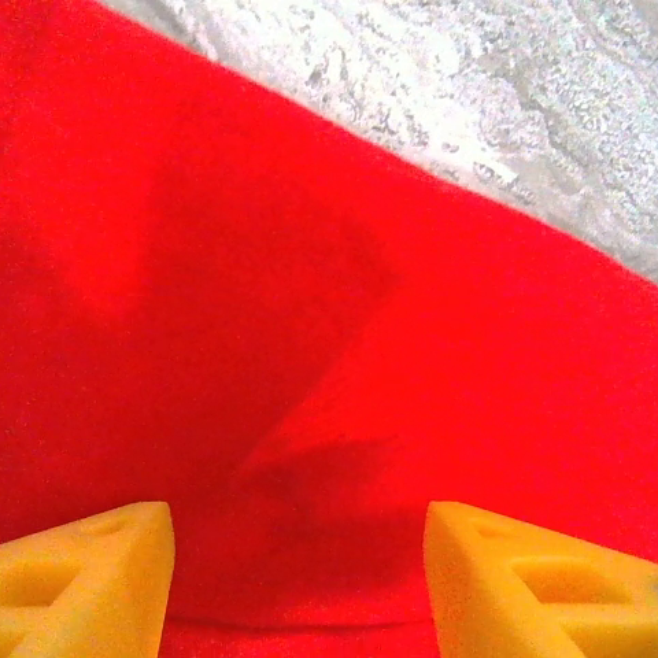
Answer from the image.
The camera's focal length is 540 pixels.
Operator: how much to nudge the hand left or right for the red cloth near <136, 281>
Robot: 27 mm to the left
Operator: How far should I advance the hand so its fingertips are level with the red cloth near <136, 281>?
Robot: about 15 mm
Operator: From the wrist camera's point of view, how high or low is the red cloth near <136, 281> relative to the gripper's aim?
Robot: 40 mm up
